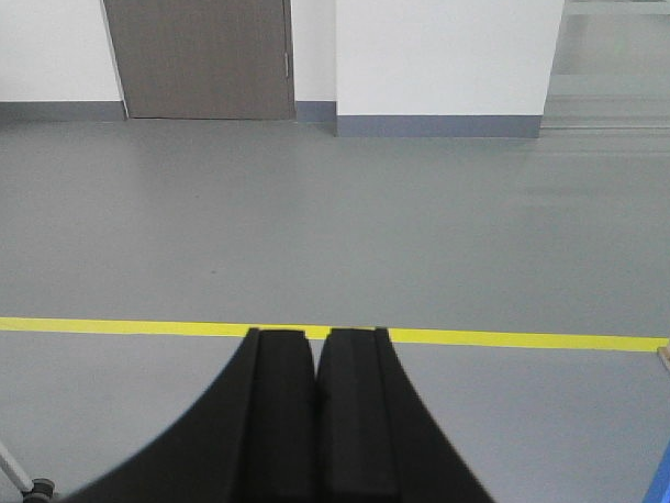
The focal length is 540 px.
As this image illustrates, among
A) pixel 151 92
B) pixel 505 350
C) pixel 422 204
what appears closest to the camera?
pixel 505 350

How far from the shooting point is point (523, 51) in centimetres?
234.3

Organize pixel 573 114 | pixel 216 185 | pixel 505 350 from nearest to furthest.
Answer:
pixel 505 350 → pixel 216 185 → pixel 573 114

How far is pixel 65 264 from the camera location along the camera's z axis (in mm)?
1738

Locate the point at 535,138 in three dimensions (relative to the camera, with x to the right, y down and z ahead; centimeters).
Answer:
(92.0, -51.9, 251.3)

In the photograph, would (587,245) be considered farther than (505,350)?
Yes

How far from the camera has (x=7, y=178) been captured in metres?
2.29

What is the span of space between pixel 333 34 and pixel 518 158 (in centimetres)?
104.9

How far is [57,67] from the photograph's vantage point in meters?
2.76

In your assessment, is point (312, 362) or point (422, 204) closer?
point (312, 362)

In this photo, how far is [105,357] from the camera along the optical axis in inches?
54.33

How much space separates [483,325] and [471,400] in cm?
26.5

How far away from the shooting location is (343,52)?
2.40 m

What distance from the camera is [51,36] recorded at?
267.7 cm

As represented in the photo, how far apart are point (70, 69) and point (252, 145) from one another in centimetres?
109.8

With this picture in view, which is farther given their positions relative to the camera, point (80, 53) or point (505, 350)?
point (80, 53)

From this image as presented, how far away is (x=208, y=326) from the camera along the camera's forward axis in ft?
4.82

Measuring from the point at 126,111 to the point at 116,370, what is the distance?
193.4cm

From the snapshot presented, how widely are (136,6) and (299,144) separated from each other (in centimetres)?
104.6

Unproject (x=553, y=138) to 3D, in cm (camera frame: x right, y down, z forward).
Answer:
(99.7, -51.8, 250.8)

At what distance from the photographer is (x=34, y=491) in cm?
101.8

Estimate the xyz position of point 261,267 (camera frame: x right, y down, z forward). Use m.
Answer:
(-0.230, 0.050, 1.699)

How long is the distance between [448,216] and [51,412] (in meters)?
1.35
